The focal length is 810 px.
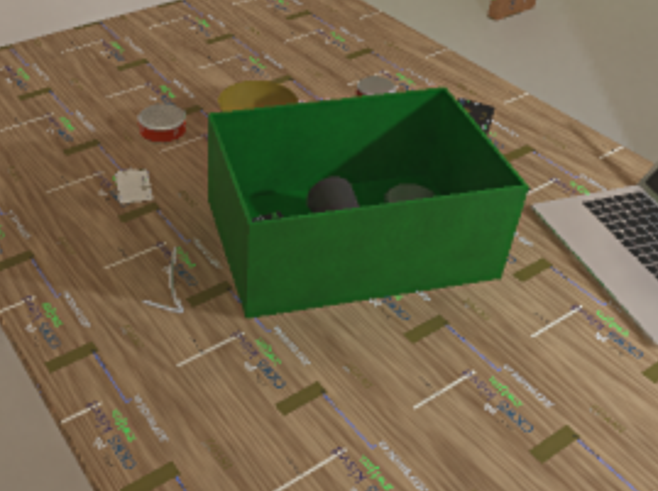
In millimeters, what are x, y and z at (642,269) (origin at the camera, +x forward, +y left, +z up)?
(1243, -444, -30)

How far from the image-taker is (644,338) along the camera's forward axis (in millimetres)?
1155

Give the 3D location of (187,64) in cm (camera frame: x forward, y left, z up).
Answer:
(160.4, 29.2, 37.2)

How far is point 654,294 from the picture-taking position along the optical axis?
120.6 centimetres

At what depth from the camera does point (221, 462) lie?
0.940 metres

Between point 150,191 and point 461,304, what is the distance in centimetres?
51.5

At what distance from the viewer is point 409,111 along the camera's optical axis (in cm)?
128.5

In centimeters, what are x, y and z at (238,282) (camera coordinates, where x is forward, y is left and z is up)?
(112.2, 12.9, -4.9)

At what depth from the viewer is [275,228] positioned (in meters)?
1.010

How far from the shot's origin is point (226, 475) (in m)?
0.929

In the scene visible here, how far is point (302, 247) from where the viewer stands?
1.048 meters

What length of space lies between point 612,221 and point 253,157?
56.6cm

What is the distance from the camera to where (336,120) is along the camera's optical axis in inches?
49.26

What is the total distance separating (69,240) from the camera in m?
1.186
